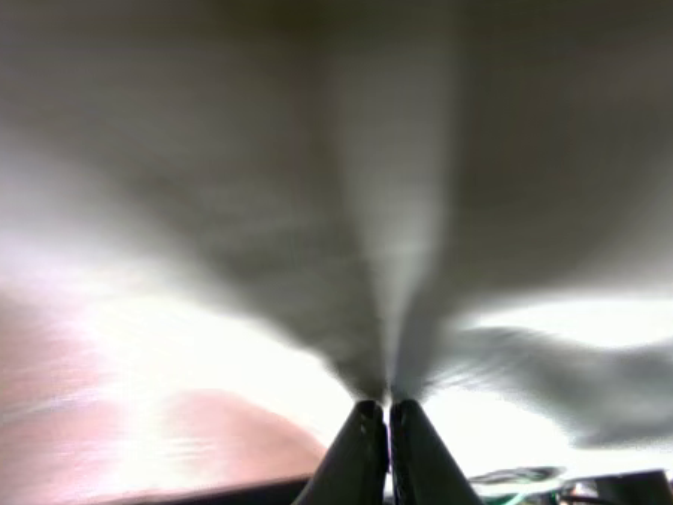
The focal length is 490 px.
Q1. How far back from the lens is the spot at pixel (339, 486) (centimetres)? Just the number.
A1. 6.1

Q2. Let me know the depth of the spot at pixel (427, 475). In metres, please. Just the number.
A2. 0.062

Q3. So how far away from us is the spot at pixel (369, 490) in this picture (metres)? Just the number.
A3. 0.064

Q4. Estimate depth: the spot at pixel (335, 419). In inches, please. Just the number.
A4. 4.7

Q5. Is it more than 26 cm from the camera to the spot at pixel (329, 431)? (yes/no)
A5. No.

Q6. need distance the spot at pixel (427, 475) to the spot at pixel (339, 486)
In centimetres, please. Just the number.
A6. 1.1

